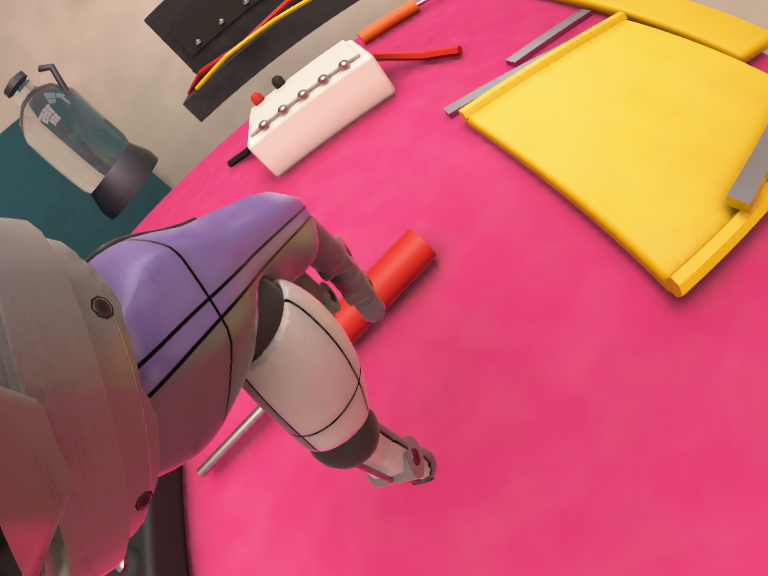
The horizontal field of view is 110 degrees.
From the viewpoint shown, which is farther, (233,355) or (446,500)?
(446,500)

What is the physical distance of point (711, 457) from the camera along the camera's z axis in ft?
0.488

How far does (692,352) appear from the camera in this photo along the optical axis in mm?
183

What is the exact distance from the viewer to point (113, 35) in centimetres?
171.1

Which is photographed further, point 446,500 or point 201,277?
point 446,500

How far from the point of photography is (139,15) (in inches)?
66.69

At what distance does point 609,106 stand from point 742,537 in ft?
1.109

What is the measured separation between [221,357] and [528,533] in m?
0.203

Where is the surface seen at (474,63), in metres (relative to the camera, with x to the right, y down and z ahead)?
(0.122, -0.302, 0.470)

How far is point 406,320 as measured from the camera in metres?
0.310

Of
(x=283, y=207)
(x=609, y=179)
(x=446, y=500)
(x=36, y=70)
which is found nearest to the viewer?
(x=283, y=207)

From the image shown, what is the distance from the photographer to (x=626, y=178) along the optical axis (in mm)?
248

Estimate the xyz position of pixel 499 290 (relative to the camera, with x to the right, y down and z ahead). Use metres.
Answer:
(0.083, 0.002, 0.279)

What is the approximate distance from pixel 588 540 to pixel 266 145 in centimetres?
56.8

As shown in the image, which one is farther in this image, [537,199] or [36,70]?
[36,70]

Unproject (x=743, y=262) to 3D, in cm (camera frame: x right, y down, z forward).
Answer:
(23.3, -1.6, 18.4)

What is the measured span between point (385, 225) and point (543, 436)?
0.245 m

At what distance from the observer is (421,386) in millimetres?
272

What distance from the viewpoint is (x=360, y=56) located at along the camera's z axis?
0.485m

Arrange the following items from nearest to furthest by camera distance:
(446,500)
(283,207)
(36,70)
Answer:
(283,207), (446,500), (36,70)

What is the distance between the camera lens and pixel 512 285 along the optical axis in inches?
10.84

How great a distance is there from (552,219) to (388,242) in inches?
5.93

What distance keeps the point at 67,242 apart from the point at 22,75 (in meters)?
0.798
